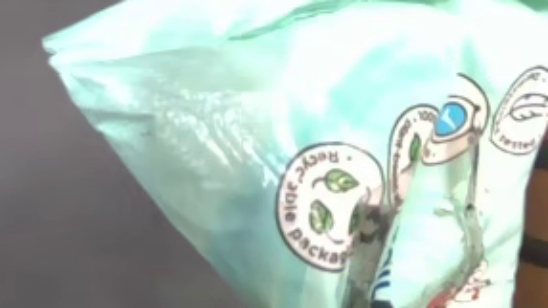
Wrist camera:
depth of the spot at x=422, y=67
8.3 cm.
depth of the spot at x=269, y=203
7.8 cm.
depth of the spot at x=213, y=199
7.9 cm.
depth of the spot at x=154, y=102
7.5 cm.
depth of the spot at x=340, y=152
7.8 cm.
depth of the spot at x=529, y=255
20.7 cm.
